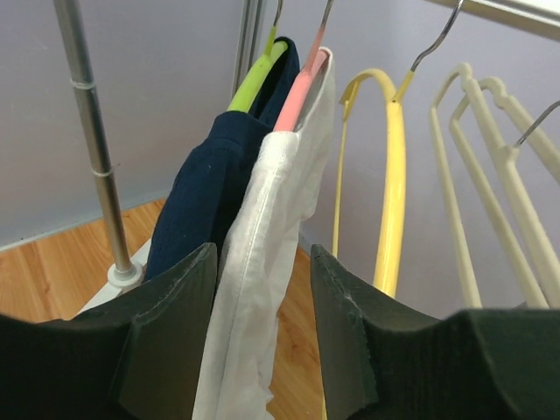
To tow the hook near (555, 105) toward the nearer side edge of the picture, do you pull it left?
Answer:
no
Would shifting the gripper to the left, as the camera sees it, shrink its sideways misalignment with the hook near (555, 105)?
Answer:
no
